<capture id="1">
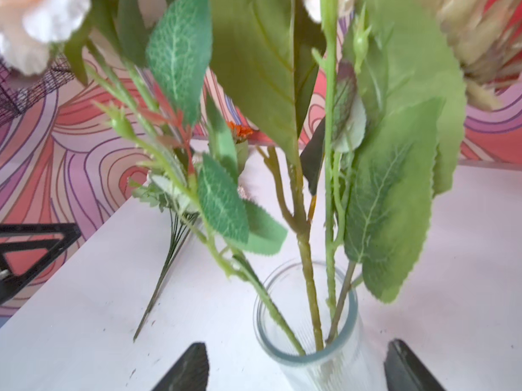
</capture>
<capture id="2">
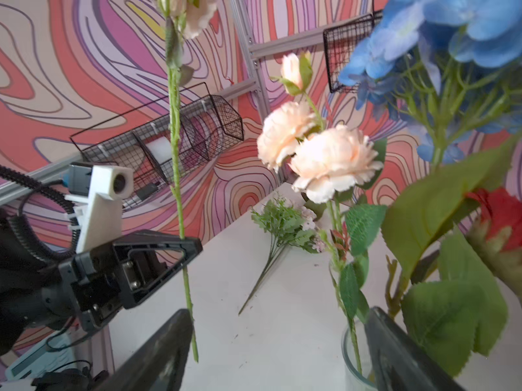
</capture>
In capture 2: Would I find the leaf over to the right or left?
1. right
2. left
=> 1
